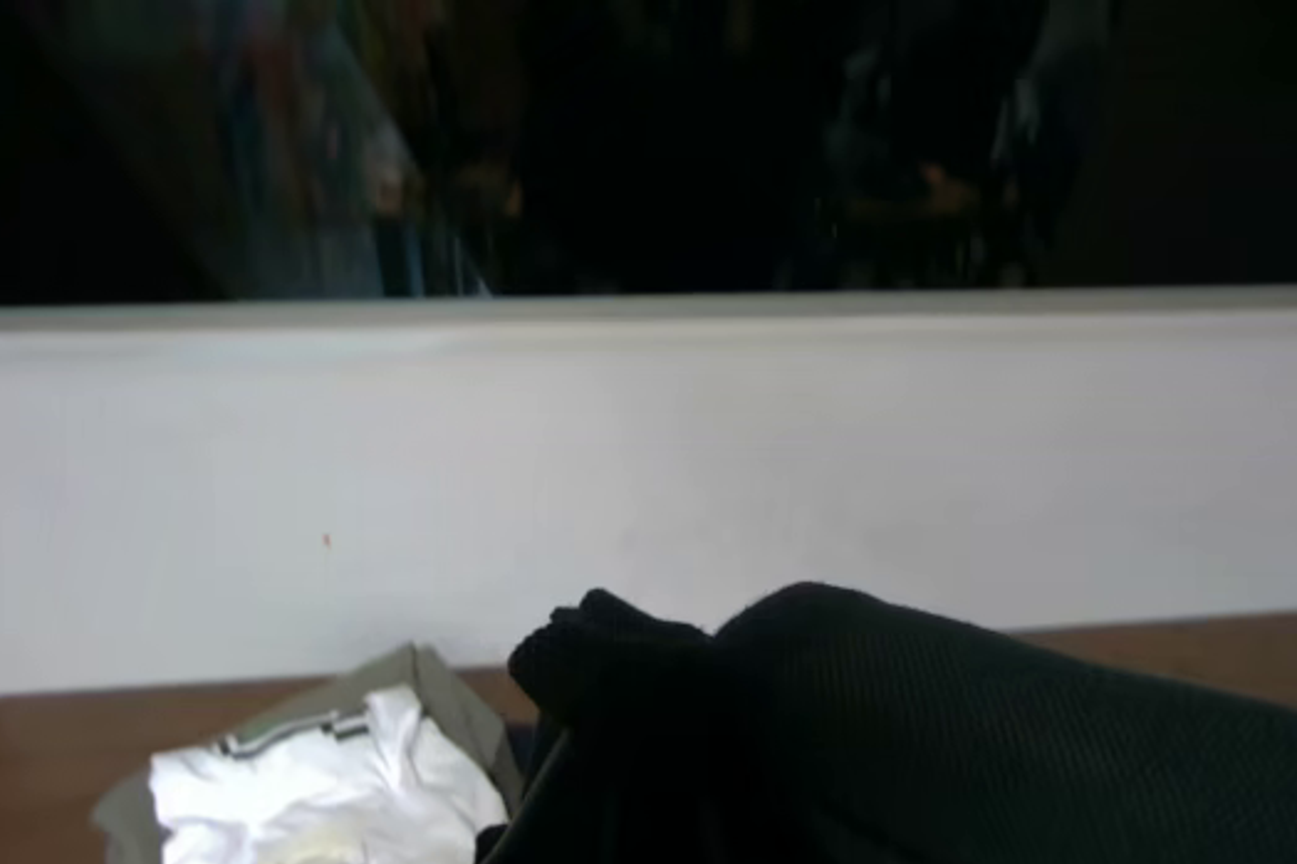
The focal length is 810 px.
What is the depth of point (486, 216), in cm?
68.2
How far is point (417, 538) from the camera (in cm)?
74.4
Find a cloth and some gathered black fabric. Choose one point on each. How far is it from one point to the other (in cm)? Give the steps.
Cloth: at (347, 805), depth ≈ 57.4 cm
Gathered black fabric: at (738, 793), depth ≈ 6.8 cm
Offset in the image plane ≈ 32.5 cm
Depth offset = 57.4 − 6.8 = 50.6 cm
Total distance = √(offset in the image plane² + depth offset²) = √(32.5² + 50.6²) = 60.1 cm
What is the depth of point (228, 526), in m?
0.714
